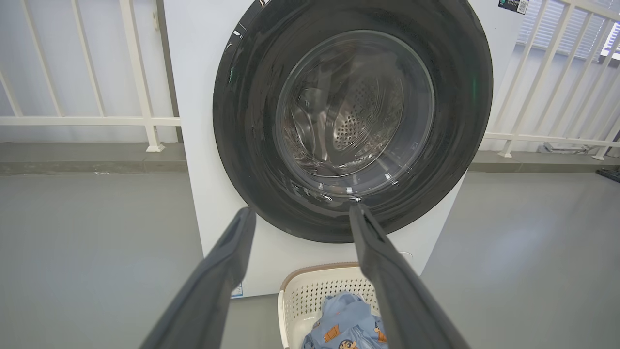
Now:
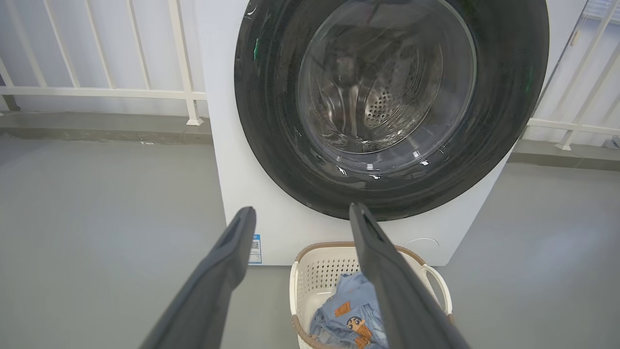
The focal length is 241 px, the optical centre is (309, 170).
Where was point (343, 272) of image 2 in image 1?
[327, 295]
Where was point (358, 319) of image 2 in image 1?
[349, 341]
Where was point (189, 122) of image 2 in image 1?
[149, 149]
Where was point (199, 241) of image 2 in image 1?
[168, 279]
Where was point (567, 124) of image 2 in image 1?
[506, 134]
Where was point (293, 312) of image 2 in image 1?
[285, 342]
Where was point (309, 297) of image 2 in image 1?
[295, 324]
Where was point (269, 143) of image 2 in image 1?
[247, 172]
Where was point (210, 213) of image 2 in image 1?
[179, 246]
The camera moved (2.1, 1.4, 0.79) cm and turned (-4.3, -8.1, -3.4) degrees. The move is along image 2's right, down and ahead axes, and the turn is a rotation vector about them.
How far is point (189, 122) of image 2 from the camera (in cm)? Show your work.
In image 1: (149, 149)
Lens distortion: small
Corrected for the turn = (149, 149) rotated by (4.3, 8.1, 3.4) degrees = (195, 125)
Disparity in x = 195 - 189 = 6 px, too small to triangulate
Depth: about 127.7 cm
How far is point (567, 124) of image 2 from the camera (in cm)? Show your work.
In image 1: (506, 134)
Lens distortion: too large to triangulate
Depth: about 132.1 cm
